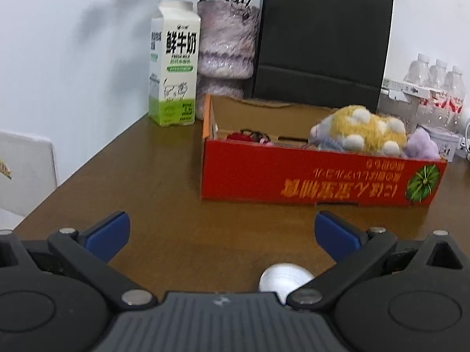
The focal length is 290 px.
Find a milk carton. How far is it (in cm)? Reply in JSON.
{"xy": [175, 25], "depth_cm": 47.1}
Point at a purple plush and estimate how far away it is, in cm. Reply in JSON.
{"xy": [421, 148], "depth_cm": 31.4}
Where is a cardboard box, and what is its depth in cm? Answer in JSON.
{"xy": [238, 171], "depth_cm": 29.3}
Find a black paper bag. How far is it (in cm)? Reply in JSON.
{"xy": [324, 32], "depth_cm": 49.6}
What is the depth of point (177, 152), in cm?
42.2
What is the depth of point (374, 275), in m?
0.07
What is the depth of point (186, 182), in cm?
34.4
